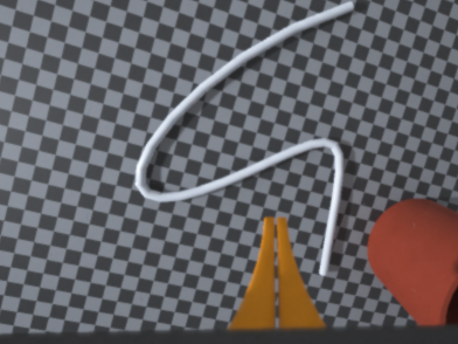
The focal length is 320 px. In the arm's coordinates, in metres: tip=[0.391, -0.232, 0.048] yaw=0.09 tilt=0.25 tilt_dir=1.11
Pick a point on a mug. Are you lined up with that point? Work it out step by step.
Mug: at (446, 249)
Where the gripper would land: (257, 177)
Gap right in the picture ≈ 0.092 m
Gap up in the picture ≈ -0.028 m
Picture right, in the arm's axes = (cos(yaw), sin(yaw)) = (cos(0.09), sin(0.09)) = (0.996, 0.090)
Picture up, in the arm's axes = (-sin(yaw), cos(yaw)) = (-0.090, 0.996)
Move = gap right * picture right + gap up * picture up = 0.092 * (0.996, 0.090) + (-0.028) * (-0.090, 0.996) = (0.094, -0.020) m
Target = tip + move = (0.391, -0.232) + (0.094, -0.020) = (0.485, -0.252) m
Length of the move = sqrt(0.094^2 + (-0.020)^2) = 0.096 m
Lined up (within 0.02 m)? 0.096 >= 0.02, so no
